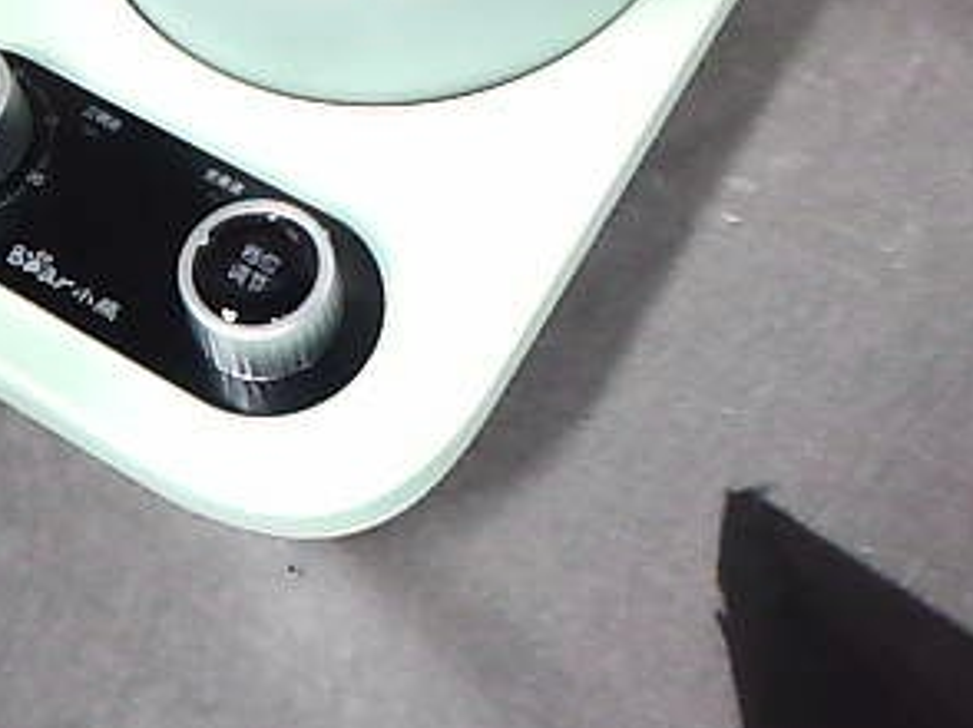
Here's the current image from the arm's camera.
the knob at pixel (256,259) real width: 1.3 inches.
